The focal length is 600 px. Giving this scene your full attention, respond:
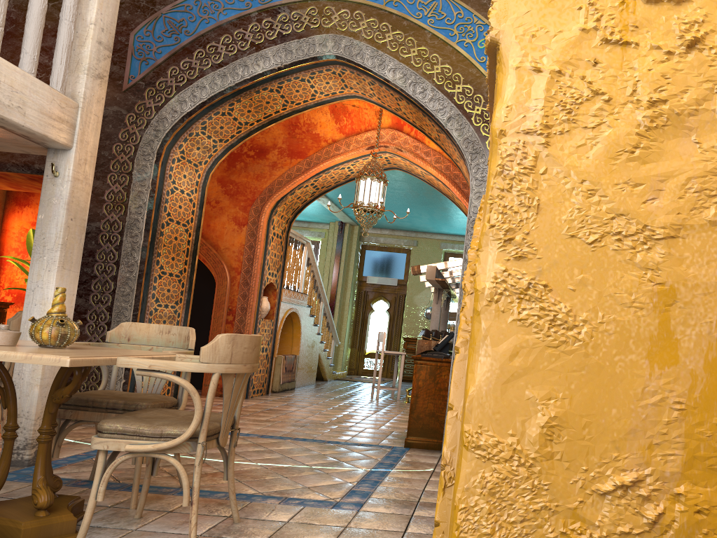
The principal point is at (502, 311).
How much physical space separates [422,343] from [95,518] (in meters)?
7.69

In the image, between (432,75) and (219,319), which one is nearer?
(432,75)

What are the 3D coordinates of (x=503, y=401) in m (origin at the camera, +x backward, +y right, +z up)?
(-0.96, 0.00, -0.14)

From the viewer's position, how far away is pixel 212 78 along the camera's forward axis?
22.3 feet

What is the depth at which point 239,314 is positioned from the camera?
390 inches

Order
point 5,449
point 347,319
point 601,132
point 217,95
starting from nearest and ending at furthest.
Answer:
1. point 601,132
2. point 5,449
3. point 217,95
4. point 347,319

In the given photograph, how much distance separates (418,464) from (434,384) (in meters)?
1.14

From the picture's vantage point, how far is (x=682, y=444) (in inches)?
37.7

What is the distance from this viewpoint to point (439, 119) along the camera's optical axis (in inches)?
268

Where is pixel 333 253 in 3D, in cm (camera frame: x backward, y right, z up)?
(-1725, -491, 169)

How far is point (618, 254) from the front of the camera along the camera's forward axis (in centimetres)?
98

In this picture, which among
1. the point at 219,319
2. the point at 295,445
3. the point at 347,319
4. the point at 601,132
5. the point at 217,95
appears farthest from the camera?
the point at 347,319

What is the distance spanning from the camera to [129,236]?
667 centimetres

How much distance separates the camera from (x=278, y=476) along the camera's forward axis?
4.93 m

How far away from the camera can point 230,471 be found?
3628 mm

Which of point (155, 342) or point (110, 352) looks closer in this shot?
point (110, 352)

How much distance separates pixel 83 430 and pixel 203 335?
4.77 meters

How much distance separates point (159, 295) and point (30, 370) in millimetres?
2655

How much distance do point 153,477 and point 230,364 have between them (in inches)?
81.3

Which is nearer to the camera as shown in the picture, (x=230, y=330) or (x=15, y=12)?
(x=15, y=12)

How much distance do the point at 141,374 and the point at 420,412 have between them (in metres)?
3.95

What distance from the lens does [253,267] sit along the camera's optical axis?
9895 millimetres

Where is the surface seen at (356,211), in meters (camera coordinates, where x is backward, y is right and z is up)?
(-9.21, -2.29, 1.54)
